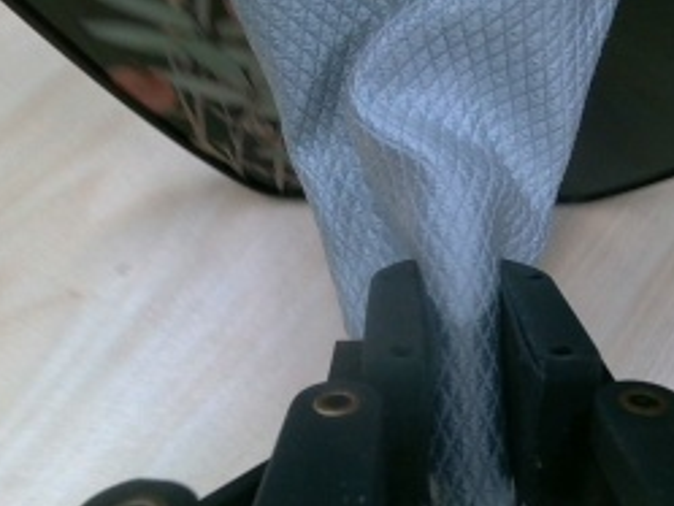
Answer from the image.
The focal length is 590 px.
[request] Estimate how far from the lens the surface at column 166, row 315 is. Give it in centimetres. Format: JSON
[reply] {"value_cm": 18}
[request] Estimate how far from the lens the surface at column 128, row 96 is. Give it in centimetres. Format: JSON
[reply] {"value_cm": 14}
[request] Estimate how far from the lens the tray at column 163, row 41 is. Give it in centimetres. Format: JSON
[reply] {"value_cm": 12}
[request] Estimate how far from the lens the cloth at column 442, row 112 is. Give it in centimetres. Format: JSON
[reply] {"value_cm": 9}
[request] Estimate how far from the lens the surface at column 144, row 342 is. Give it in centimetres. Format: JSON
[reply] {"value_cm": 17}
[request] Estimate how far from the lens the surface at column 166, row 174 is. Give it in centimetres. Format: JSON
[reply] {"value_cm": 19}
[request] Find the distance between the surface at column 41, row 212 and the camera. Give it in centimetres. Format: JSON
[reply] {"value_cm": 18}
